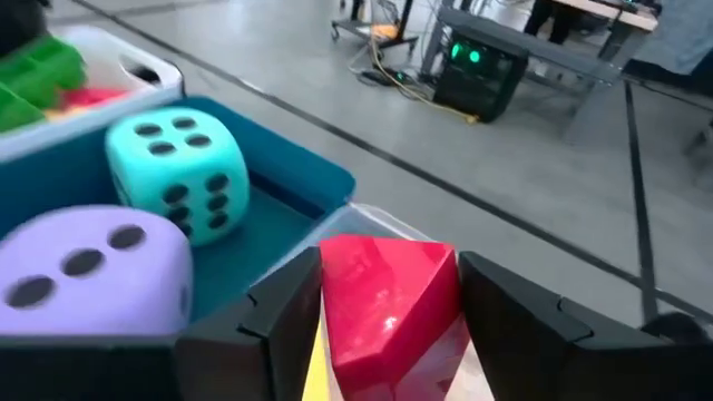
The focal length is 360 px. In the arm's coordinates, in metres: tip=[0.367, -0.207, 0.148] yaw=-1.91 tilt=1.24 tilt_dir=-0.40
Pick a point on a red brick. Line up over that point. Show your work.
Red brick: pixel (389, 301)
Where the gripper would land: (391, 263)
Offset right in the picture ≈ -0.004 m
Offset up in the picture ≈ -0.021 m
Picture right, in the arm's axes = (cos(yaw), sin(yaw)) = (cos(-1.91), sin(-1.91)) = (-0.333, -0.943)
Picture up, in the arm's axes = (-sin(yaw), cos(yaw)) = (0.943, -0.333)
Move = offset right * picture right + offset up * picture up = -0.004 * (-0.333, -0.943) + (-0.021) * (0.943, -0.333) = (-0.018, 0.011) m
Goal = tip + move = (0.367, -0.207) + (-0.018, 0.011) = (0.349, -0.196) m
Length of the move = sqrt((-0.018)^2 + 0.011^2) = 0.021 m
Lined up already (within 0.02 m)? 0.021 >= 0.02, so no
